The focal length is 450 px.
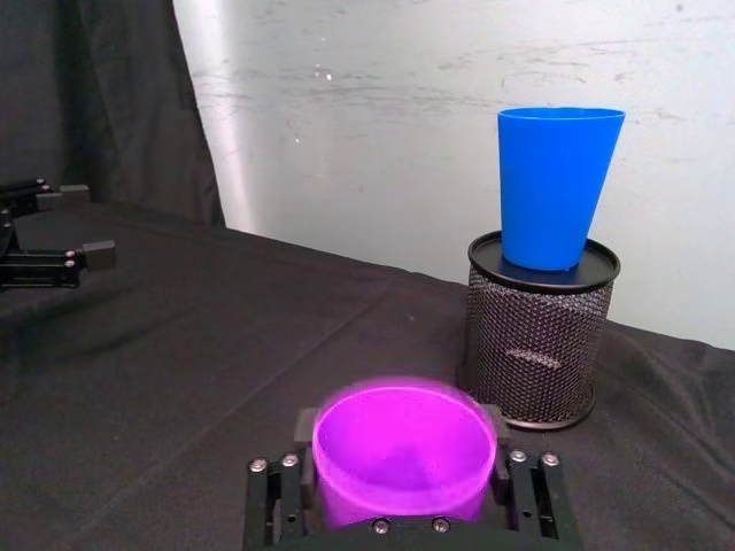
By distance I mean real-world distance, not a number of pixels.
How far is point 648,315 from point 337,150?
1.885 feet

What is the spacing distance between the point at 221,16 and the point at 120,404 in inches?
32.04

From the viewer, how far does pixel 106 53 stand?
0.75 metres

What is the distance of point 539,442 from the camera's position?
263mm

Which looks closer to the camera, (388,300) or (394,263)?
(388,300)

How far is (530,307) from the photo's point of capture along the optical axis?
0.24 meters

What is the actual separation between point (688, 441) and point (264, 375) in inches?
10.64

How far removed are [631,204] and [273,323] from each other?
0.51 m

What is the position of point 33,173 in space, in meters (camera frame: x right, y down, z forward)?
(-0.524, -0.161, 0.704)

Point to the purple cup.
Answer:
(401, 459)

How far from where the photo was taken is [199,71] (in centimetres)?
93.7

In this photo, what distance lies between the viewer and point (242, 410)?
297mm

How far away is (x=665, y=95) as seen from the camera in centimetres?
54.0

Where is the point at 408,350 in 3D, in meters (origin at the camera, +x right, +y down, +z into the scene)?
(0.032, 0.058, 0.351)

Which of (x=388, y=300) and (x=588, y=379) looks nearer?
(x=588, y=379)

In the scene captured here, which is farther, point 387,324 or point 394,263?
point 394,263

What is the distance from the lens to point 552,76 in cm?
59.7

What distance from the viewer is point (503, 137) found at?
23.6 cm

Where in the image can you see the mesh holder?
(536, 346)
